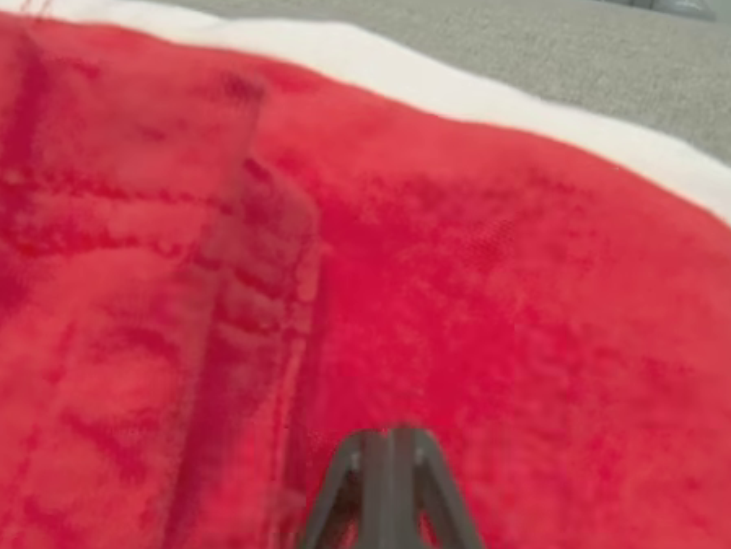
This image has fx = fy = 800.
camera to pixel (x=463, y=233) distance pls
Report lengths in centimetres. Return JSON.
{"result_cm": 13.8}

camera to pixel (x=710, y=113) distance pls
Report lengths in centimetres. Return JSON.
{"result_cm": 19.7}

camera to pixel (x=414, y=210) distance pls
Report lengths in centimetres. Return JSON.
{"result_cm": 14.0}

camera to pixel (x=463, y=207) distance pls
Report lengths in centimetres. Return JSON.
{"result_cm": 13.8}

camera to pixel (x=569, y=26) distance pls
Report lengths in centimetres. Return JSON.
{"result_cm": 23.2}

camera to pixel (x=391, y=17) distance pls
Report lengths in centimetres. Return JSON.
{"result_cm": 24.2}

